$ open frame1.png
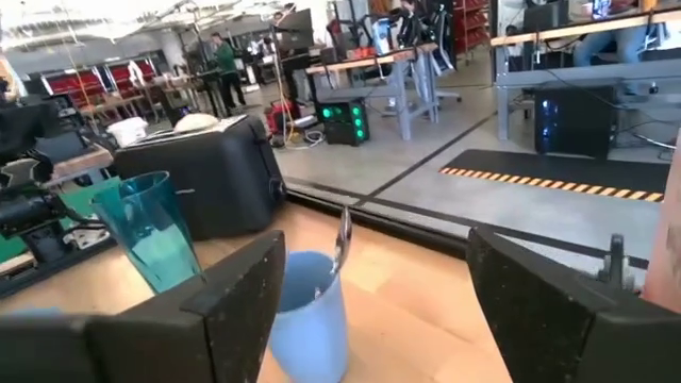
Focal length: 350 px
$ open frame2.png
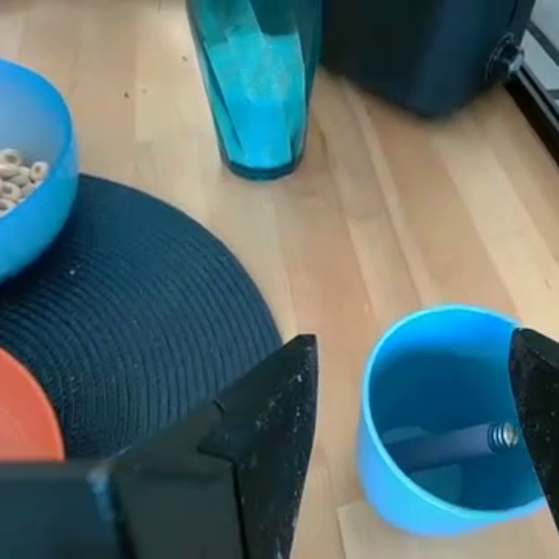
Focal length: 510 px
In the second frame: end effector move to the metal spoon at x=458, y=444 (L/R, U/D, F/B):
right by 3 centimetres, down by 8 centimetres, forward by 7 centimetres
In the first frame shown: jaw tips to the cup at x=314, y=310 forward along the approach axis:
10 centimetres
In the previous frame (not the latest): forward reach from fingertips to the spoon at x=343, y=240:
13 centimetres
